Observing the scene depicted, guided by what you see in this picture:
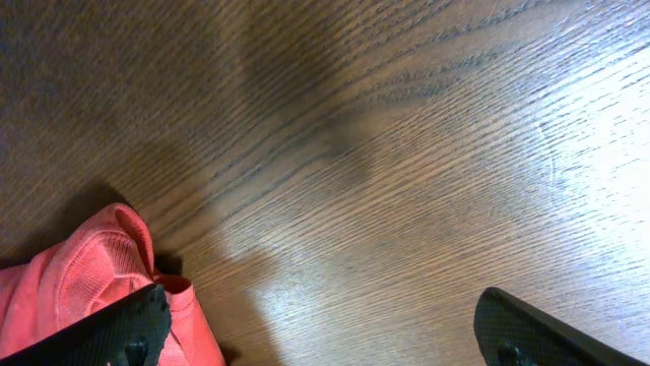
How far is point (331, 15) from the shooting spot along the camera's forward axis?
0.108m

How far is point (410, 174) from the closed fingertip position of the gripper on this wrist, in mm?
64

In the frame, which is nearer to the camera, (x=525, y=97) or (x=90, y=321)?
(x=90, y=321)

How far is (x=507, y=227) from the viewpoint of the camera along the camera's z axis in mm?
138

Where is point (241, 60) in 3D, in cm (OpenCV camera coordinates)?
(-2.9, -4.4, 12.0)

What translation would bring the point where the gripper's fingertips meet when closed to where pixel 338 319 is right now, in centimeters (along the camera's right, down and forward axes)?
(1.0, 4.3, 9.1)

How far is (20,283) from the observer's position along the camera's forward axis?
0.627 ft

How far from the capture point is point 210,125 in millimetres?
135

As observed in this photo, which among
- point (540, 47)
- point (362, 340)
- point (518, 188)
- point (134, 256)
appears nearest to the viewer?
point (540, 47)

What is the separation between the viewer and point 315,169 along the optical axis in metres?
0.138

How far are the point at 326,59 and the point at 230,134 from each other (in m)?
0.051

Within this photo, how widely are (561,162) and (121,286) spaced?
0.642 ft

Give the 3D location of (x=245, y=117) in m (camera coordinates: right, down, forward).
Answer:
(-0.031, -0.026, 0.131)

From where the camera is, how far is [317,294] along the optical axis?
17.7 centimetres

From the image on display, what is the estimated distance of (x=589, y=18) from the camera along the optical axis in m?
0.098

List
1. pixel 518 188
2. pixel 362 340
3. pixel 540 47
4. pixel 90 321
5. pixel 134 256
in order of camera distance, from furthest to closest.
pixel 362 340 > pixel 134 256 > pixel 518 188 > pixel 540 47 > pixel 90 321

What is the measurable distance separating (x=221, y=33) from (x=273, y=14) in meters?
0.020

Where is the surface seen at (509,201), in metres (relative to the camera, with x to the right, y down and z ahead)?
(0.076, 0.008, 0.132)

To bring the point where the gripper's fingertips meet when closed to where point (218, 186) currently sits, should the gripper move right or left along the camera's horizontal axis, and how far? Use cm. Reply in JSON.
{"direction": "left", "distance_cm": 4.7}

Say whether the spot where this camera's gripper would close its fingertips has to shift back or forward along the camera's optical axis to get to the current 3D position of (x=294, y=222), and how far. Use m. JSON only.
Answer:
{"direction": "forward", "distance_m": 0.060}

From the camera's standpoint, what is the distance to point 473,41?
105mm

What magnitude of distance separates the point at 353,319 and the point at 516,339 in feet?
0.386

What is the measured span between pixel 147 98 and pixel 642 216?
201 millimetres

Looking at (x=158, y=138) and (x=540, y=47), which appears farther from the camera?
(x=158, y=138)

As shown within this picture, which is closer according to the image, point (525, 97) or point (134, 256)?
point (525, 97)

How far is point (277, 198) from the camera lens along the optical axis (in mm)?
149

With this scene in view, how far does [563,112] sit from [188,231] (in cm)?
16.9
